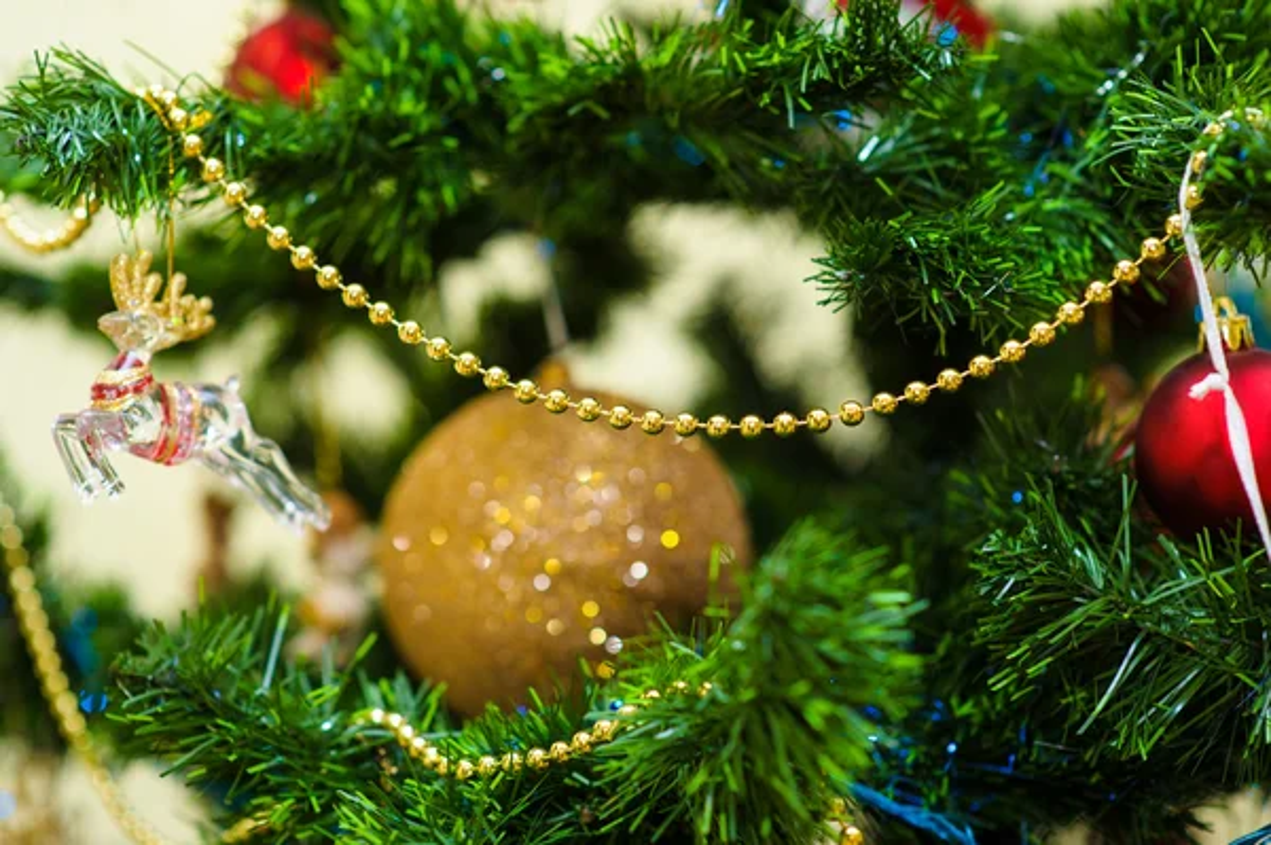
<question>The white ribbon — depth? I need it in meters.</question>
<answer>0.566 metres.</answer>
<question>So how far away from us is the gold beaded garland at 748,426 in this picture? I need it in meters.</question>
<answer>0.580 metres.</answer>
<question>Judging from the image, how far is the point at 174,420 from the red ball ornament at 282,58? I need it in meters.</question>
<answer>0.198 metres.</answer>
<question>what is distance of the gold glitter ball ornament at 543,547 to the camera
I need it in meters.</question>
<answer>0.661 metres.</answer>
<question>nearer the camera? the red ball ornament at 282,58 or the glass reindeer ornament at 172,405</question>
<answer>The glass reindeer ornament.</answer>
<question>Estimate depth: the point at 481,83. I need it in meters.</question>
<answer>0.660 metres.</answer>
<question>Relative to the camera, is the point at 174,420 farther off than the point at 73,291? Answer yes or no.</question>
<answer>No.</answer>
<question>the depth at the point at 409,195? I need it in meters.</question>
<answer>0.660 metres.</answer>
